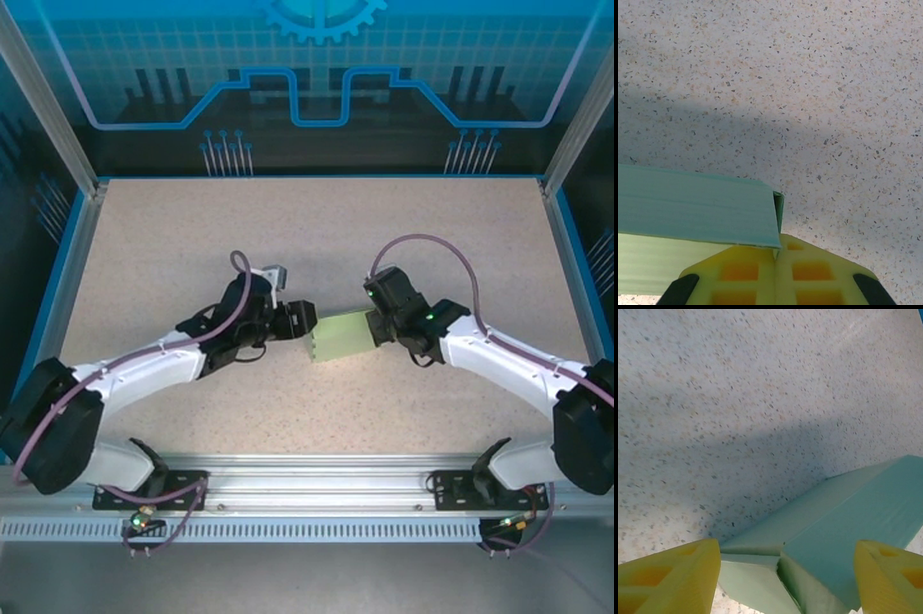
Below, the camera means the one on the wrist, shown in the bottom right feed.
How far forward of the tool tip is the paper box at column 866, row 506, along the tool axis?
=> 0.047 m.
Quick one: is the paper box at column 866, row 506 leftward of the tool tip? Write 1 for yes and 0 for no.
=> 0
